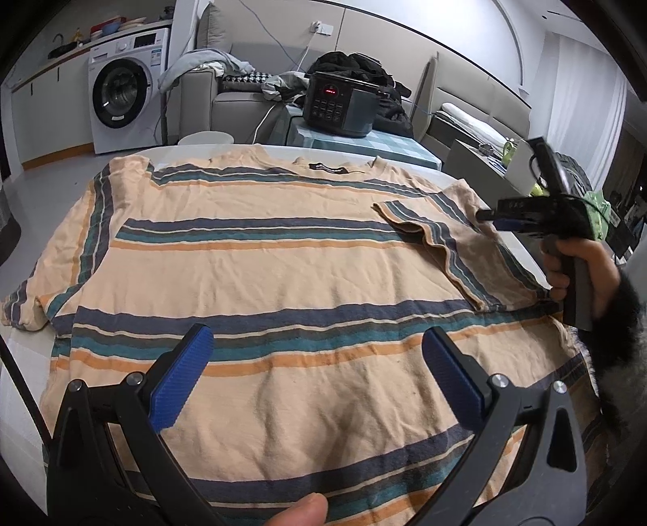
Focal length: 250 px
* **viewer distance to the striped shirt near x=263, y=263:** 22.9 cm
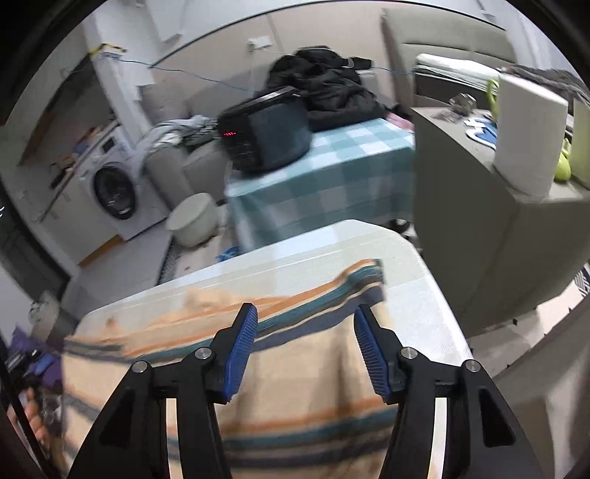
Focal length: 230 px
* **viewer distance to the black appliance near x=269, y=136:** 55.8 cm
